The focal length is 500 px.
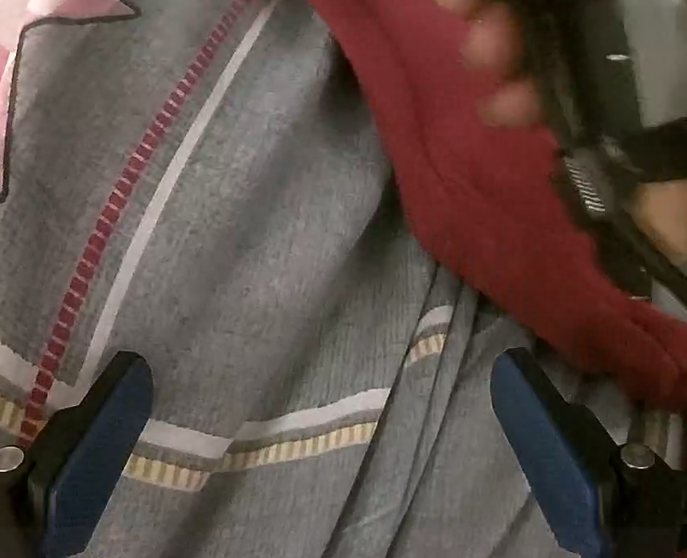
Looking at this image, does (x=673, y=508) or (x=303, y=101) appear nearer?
(x=673, y=508)

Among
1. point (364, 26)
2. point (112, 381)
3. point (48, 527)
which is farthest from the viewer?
point (364, 26)

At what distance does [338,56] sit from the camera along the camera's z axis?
16.4cm

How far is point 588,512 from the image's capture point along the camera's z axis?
0.069 meters

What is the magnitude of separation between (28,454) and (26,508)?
0.012 m

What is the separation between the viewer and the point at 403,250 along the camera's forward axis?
0.167m

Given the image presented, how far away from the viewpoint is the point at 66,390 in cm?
10.4

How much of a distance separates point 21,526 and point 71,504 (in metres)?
0.012

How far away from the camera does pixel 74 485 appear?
72 millimetres

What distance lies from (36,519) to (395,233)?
0.136 meters

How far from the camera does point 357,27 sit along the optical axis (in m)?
0.153

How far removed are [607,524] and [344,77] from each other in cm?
15.5

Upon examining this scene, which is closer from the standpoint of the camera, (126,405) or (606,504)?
(606,504)

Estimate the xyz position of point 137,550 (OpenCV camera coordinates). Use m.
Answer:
(-0.050, 0.071, 0.106)

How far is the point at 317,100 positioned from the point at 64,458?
13.1cm

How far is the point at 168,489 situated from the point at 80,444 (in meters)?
0.045

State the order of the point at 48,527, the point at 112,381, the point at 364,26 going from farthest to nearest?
the point at 364,26, the point at 112,381, the point at 48,527

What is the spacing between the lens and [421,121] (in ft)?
0.528

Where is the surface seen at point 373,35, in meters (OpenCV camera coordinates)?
(0.011, -0.082, 0.155)

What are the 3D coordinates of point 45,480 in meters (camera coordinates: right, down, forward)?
(-0.048, 0.035, 0.067)

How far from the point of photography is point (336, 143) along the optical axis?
16.1 cm

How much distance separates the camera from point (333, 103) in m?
0.162

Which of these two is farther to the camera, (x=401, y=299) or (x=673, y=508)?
(x=401, y=299)
